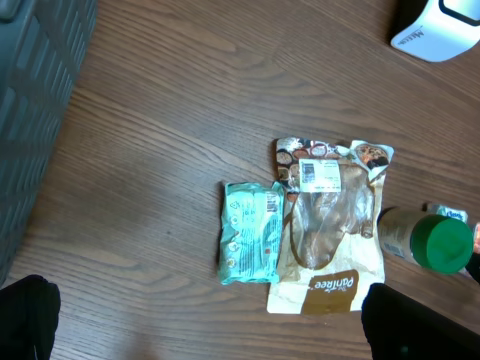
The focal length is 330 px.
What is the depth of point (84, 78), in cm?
35.9
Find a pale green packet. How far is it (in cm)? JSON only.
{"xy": [253, 201], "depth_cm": 38.2}
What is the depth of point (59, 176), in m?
0.360
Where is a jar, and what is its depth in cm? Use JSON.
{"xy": [426, 238], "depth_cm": 36.6}
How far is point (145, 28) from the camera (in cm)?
36.9
